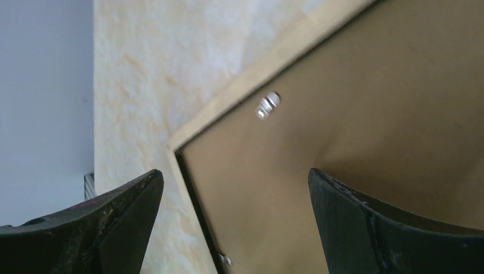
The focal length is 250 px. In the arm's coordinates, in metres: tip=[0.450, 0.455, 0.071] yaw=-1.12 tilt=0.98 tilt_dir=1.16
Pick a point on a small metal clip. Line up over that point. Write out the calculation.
Small metal clip: at (267, 105)
Going straight down, the gripper lands at: (277, 159)
Gap right in the image: about -0.008 m
Gap up in the image: about 0.038 m
Image right, in the arm's axes = (cos(yaw), sin(yaw)) = (cos(-1.12), sin(-1.12)) = (0.436, -0.900)
Image up, in the arm's axes = (-sin(yaw), cos(yaw)) = (0.900, 0.436)
Move = gap right * image right + gap up * image up = -0.008 * (0.436, -0.900) + 0.038 * (0.900, 0.436) = (0.031, 0.024) m
Goal = tip + move = (0.450, 0.455) + (0.031, 0.024) = (0.481, 0.479) m
Distance to move = sqrt(0.031^2 + 0.024^2) = 0.039 m
Already lined up (within 0.02 m)? 0.039 >= 0.02, so no
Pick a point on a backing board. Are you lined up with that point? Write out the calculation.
Backing board: at (371, 114)
Going straight down, the gripper lands at: (277, 159)
Gap right in the image: about 0.062 m
Gap up in the image: about 0.037 m
Image right, in the arm's axes = (cos(yaw), sin(yaw)) = (cos(-1.12), sin(-1.12)) = (0.436, -0.900)
Image up, in the arm's axes = (-sin(yaw), cos(yaw)) = (0.900, 0.436)
Move = gap right * image right + gap up * image up = 0.062 * (0.436, -0.900) + 0.037 * (0.900, 0.436) = (0.060, -0.040) m
Goal = tip + move = (0.450, 0.455) + (0.060, -0.040) = (0.510, 0.415) m
Distance to move = sqrt(0.060^2 + (-0.040)^2) = 0.072 m
Lined up (within 0.02 m)? 0.072 >= 0.02, so no
